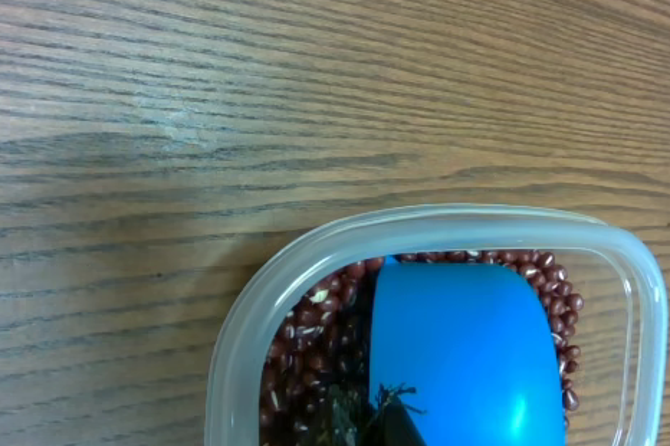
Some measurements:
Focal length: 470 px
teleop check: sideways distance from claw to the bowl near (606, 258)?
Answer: Around 8 cm to the right.
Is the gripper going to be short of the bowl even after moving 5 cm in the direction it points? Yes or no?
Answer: yes
